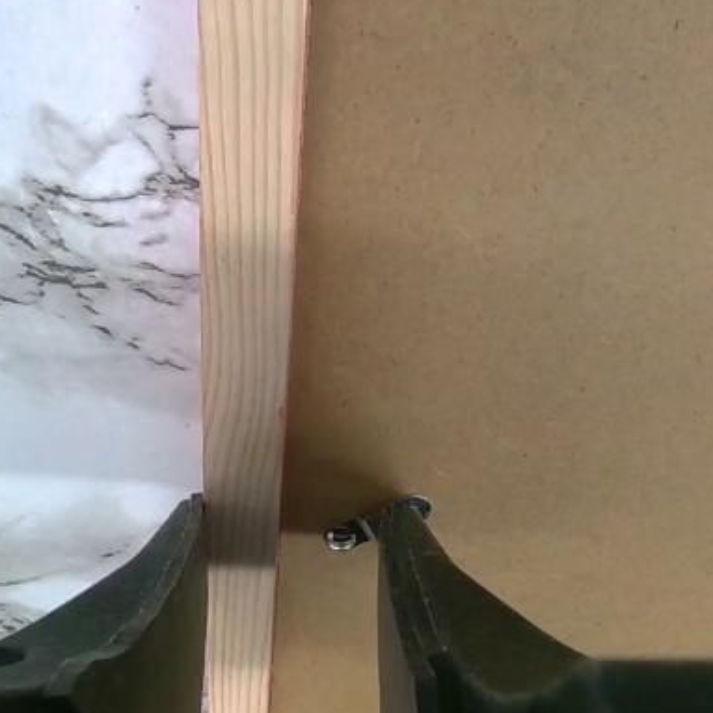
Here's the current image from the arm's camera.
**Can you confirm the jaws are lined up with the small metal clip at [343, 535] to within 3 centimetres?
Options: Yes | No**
Yes

